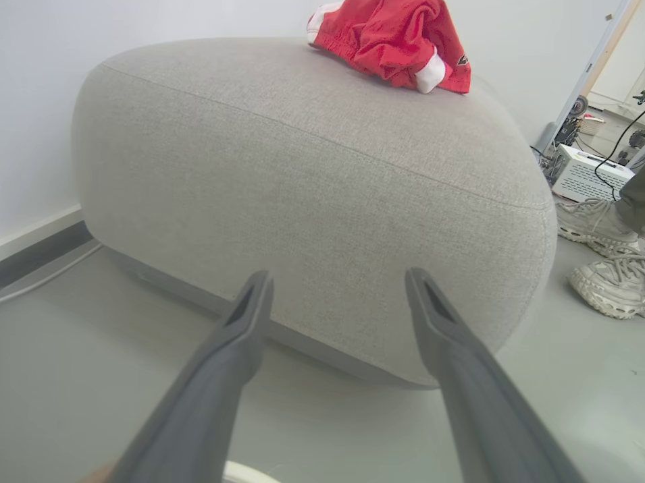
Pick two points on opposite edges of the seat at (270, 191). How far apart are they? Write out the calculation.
Physical size ≈ 52.9 cm
Edges: (71, 133), (549, 272)
Size in the image = √((549 - 71)² + (272 - 133)²) = 498 px
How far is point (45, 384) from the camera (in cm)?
38.2
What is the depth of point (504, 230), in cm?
28.6
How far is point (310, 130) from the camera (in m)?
0.301
